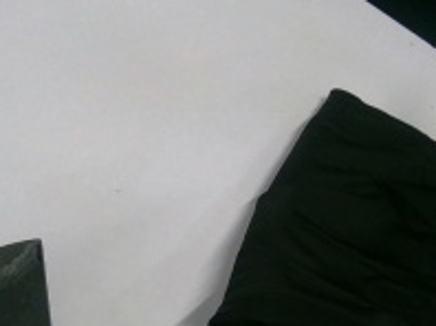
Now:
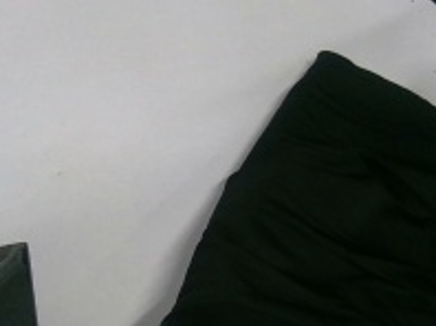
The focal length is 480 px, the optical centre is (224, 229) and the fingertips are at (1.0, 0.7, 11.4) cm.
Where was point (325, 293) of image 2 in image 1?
[346, 290]
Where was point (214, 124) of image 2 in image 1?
[243, 152]
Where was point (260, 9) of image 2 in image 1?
[279, 52]
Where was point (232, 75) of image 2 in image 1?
[256, 110]
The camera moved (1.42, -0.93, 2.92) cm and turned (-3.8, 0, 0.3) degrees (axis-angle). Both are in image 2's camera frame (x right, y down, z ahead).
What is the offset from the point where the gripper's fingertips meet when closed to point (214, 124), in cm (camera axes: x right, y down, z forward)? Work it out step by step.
In image 1: (243, 152)
Lens distortion: small
Without the rotation = (243, 152) rotated by (3.8, 0, -0.3) degrees = (243, 119)
Shift in x = 243 - 214 = 29 px
Pixels from centre = 243 - 224 = 19 px
Depth = (focal length · move right - pixels from centre · move ahead) / shift = (480 · 1.42 - 19 · 2.92) / 29 = (681.6 - 55.48) / 29 = 626.12 / 29 = 21.6 cm
Right of the camera = (x - centre x) · depth / focal length = (214 - 224) · 21.6 / 480 = -0.5 cm
Down from the camera = (y - centre y) · depth / focal length = (124 - 229) · 21.6 / 480 = -4.7 cm
Offset = (right, down, depth) - fingertips = (-0.5, -4.7, 21.6) - (1.0, 0.7, 11.4) = (-1.5, -5.4, 10.2) cm
Between the fingers? no
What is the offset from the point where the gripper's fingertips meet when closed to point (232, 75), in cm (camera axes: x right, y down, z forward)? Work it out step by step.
In image 1: (256, 110)
Lens distortion: small
Without the rotation = (256, 110) rotated by (3.8, 0, -0.3) degrees = (256, 75)
Shift in x = 256 - 232 = 24 px
Pixels from centre = 256 - 224 = 32 px
Depth = (focal length · move right - pixels from centre · move ahead) / shift = (480 · 1.42 - 32 · 2.92) / 24 = (681.6 - 93.44) / 24 = 588.16 / 24 = 24.5 cm
Right of the camera = (x - centre x) · depth / focal length = (232 - 224) · 24.5 / 480 = 0.4 cm
Down from the camera = (y - centre y) · depth / focal length = (75 - 229) · 24.5 / 480 = -7.9 cm
Offset = (right, down, depth) - fingertips = (0.4, -7.9, 24.5) - (1.0, 0.7, 11.4) = (-0.6, -8.6, 13.1) cm
Between the fingers? no
